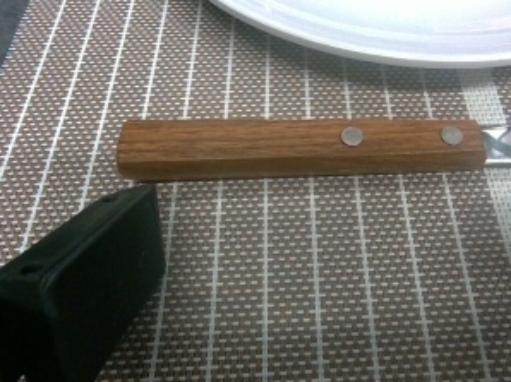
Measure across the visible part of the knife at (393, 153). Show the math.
Physical size: about 1.4 cm
Endpoints: (393, 120), (393, 172)
Apparent size = 172 - 120 = 52 px
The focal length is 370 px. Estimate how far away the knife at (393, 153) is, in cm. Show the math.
Depth = focal length * physical size / apparent size = 370 * 1.4 / 52 = 10.0 cm
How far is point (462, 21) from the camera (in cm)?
13.0
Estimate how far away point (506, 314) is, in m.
0.09
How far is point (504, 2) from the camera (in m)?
0.14
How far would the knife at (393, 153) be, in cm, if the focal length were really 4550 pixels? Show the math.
Depth = focal length * physical size / apparent size = 4550 * 1.4 / 52 = 122.5 cm
